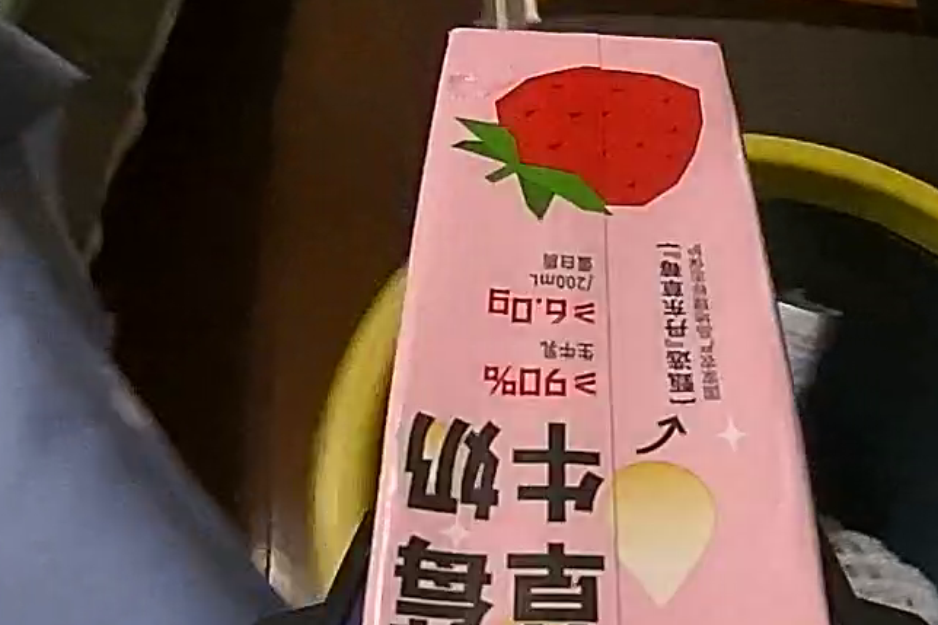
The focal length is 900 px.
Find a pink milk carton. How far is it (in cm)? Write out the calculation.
Pixel: (593, 439)
Edge pixels: (386, 417), (801, 441)
Size in pixels = √((801 - 386)² + (441 - 417)²) = 416 px
Actual size ≈ 4.9 cm
Distance = focal length × actual size / size in pixels = 900 × 4.9 / 416 = 10.6 cm
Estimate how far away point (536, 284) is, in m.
0.114
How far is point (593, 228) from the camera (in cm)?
12.1
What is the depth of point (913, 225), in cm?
27.2
